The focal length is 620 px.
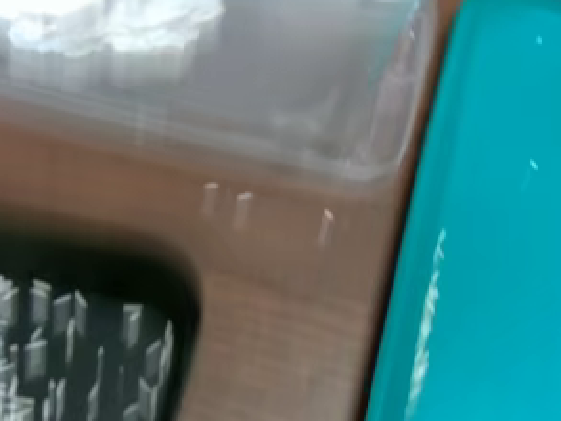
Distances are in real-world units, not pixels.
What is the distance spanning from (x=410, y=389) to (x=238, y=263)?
0.280 feet

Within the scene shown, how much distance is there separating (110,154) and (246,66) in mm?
72

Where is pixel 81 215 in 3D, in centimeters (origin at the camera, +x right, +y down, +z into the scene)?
(-7.8, 0.2, 26.3)

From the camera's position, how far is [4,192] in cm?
26.4

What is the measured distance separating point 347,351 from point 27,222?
13.4 cm

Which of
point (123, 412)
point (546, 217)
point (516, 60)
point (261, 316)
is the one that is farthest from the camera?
point (516, 60)

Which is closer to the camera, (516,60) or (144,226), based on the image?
(144,226)

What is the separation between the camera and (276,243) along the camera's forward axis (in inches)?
10.37

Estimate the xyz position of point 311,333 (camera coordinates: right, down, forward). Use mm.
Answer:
(12, 49, 244)

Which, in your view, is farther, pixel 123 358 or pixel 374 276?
pixel 374 276

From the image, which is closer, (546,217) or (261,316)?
(261,316)

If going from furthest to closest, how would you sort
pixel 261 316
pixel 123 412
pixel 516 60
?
pixel 516 60, pixel 261 316, pixel 123 412

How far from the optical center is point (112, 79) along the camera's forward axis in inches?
11.52

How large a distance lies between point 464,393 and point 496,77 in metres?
0.173

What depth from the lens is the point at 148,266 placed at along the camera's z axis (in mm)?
241

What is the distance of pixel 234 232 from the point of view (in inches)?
10.41

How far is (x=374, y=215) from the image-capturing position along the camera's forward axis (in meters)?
0.274

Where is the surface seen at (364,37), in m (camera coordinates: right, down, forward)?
(0.030, -0.061, 0.222)

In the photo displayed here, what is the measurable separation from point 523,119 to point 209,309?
18.4 cm

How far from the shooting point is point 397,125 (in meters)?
0.290

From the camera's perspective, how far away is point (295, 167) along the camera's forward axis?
0.925 feet

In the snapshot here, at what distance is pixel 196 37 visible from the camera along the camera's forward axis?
0.296 meters

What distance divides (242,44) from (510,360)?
184 millimetres
